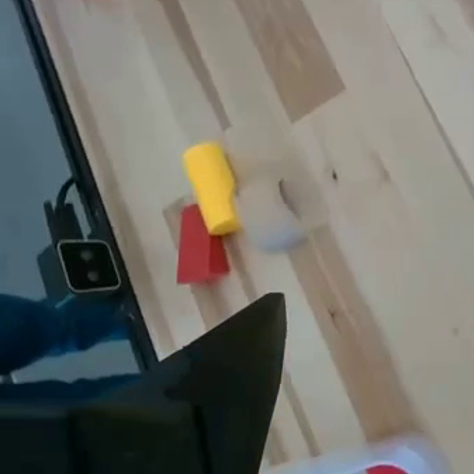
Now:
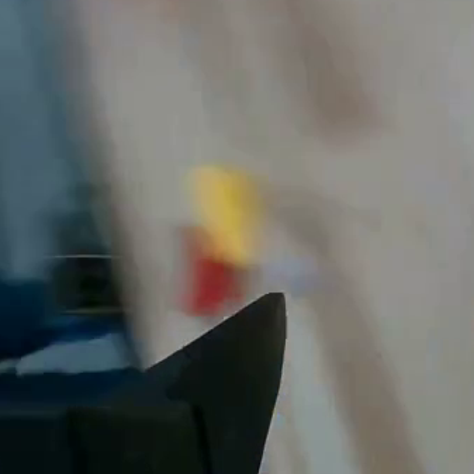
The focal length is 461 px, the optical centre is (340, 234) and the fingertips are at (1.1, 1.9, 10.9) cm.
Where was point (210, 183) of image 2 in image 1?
[197, 159]
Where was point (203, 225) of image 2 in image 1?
[195, 199]
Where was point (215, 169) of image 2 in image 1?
[201, 147]
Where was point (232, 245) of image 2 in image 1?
[224, 214]
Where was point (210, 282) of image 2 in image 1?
[205, 253]
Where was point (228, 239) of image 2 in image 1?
[219, 209]
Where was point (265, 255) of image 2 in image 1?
[253, 221]
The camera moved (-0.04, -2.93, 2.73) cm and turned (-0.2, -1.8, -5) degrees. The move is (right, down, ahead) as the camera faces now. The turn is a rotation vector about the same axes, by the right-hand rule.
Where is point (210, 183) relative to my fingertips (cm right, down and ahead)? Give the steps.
Match in image 1: (197, 159)
Lens distortion: small
Corrected for the turn = (197, 159) rotated by (0.2, 1.8, 5) degrees = (220, 147)
Parallax in y = 147 - 183 = -36 px
Pixels from centre = 147 - 234 = -87 px
Depth = (focal length * move down - pixels from centre * move ahead) / parallax = (461 * (-2.93) - (-87) * 2.73) / (-36) = (-1350.73 - (-237.51)) / (-36) = -1113.22 / (-36) = 30.9 cm
Right of the camera = (x - centre x) * depth / focal length = (210 - 340) * 30.9 / 461 = -8.7 cm
Down from the camera = (y - centre y) * depth / focal length = (183 - 234) * 30.9 / 461 = -3.4 cm
From the fingertips = (right, down, depth) - fingertips = (-8.7, -3.4, 30.9) - (1.1, 1.9, 10.9) = (-9.8, -5.3, 20.0) cm
Between the fingers? no
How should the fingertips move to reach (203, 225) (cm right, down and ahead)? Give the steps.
Match in image 1: (195, 199)
Lens distortion: small
Corrected for the turn = (195, 199) rotated by (0.2, 1.8, 5) degrees = (214, 186)
Parallax in y = 186 - 225 = -39 px
Pixels from centre = 186 - 234 = -48 px
Depth = (focal length * move down - pixels from centre * move ahead) / parallax = (461 * (-2.93) - (-48) * 2.73) / (-39) = (-1350.73 - (-131.04)) / (-39) = -1219.69 / (-39) = 31.3 cm
Right of the camera = (x - centre x) * depth / focal length = (203 - 340) * 31.3 / 461 = -9.3 cm
Down from the camera = (y - centre y) * depth / focal length = (225 - 234) * 31.3 / 461 = -0.6 cm
From the fingertips = (right, down, depth) - fingertips = (-9.3, -0.6, 31.3) - (1.1, 1.9, 10.9) = (-10.4, -2.5, 20.4) cm
Between the fingers? no
